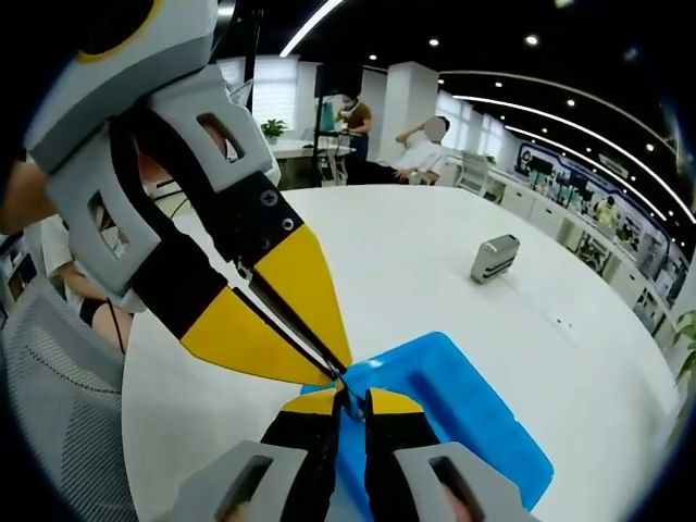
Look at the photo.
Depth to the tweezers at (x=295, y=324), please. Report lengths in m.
Approximately 0.072 m.
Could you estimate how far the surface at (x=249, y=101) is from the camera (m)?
I'd estimate 0.492 m.
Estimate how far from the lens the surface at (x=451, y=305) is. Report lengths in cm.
It's about 28.7 cm away.
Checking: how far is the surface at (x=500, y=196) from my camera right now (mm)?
2147 mm from the camera.
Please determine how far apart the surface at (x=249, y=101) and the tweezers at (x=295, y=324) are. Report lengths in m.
It's about 0.740 m.
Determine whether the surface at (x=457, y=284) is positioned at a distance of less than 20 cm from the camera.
No
